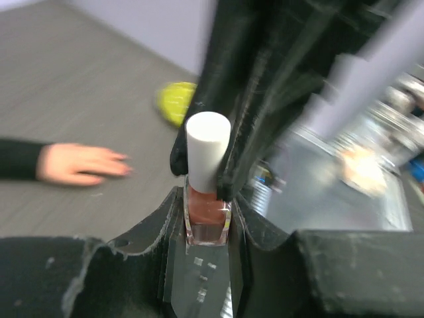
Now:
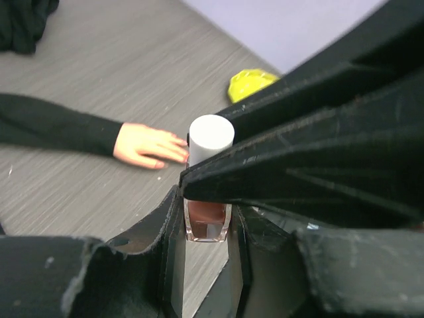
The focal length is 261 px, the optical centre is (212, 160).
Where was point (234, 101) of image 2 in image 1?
[169, 112]
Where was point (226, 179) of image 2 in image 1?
moved
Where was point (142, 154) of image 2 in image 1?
[78, 172]
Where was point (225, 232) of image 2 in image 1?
moved
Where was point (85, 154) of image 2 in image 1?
[12, 181]
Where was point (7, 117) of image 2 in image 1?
out of view
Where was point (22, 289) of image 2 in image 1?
on the gripper
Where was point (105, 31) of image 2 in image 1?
[22, 56]
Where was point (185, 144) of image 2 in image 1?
[123, 157]
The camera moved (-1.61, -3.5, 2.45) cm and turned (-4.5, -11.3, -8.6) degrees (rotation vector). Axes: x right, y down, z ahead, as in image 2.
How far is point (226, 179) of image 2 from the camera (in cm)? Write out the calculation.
In image 1: it moved, so can't triangulate
Depth ≈ 8.8 cm
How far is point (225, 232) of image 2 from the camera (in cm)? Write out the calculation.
In image 1: it moved, so can't triangulate
Depth ≈ 12.0 cm
